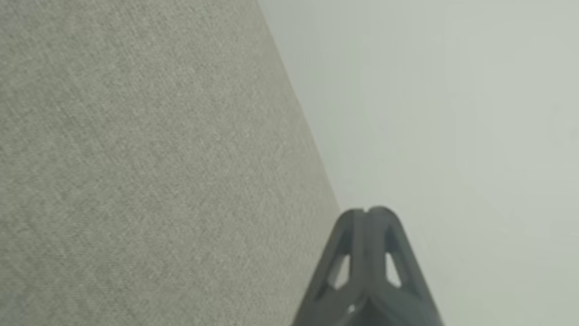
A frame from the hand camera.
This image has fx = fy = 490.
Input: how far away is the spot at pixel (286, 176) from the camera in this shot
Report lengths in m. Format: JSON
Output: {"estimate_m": 0.342}
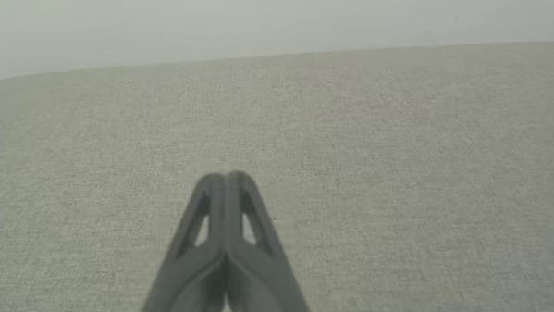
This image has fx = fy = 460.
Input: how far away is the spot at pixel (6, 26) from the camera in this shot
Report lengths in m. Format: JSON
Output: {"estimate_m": 0.649}
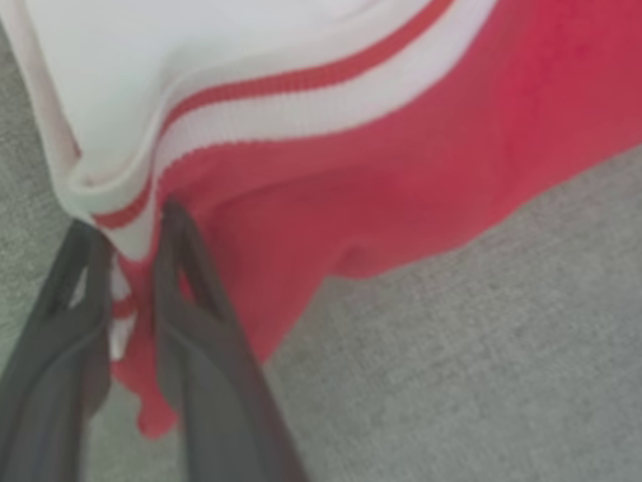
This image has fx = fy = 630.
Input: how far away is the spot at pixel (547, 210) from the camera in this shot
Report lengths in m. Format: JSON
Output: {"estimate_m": 0.147}
